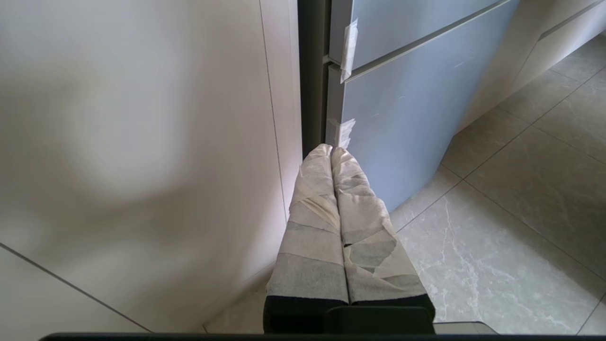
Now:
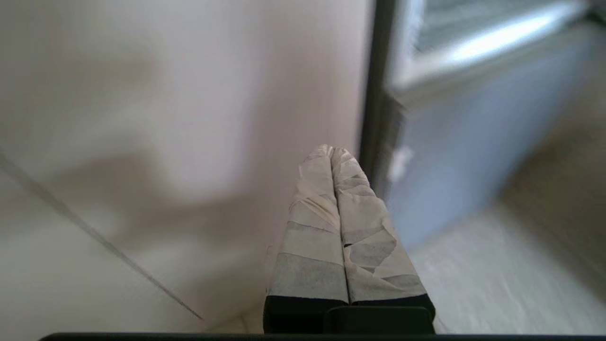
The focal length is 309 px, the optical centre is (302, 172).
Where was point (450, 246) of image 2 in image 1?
[403, 222]
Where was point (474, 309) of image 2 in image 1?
[432, 277]
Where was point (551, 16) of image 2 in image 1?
out of view
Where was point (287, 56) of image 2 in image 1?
[214, 21]
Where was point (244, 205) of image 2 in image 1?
[188, 198]
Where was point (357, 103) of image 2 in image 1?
[295, 77]
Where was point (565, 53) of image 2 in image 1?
[480, 21]
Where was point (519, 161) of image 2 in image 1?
[453, 133]
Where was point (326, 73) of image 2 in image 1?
[259, 42]
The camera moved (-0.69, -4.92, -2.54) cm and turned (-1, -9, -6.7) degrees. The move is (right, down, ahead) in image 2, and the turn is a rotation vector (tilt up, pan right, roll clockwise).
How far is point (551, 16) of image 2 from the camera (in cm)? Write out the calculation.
Same point in image 1: out of view, so can't triangulate
Depth by eye ≈ 61.9 cm
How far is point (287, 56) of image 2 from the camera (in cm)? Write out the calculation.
Same point in image 1: (214, 21)
Lens distortion: small
Corrected for the turn = (214, 21) rotated by (1, 9, 6.7) degrees = (282, 12)
Disparity in y = 12 − 56 = -44 px
Pixels from centre = 12 − 172 = -160 px
Depth = (focal length × move down − pixels from centre × move ahead) ÷ disparity = (309 × (-4.92) − (-160) × (-2.54)) ÷ (-44) = (-1520.28 − 406.4) ÷ (-44) = -1926.68 ÷ (-44) = 43.8 cm
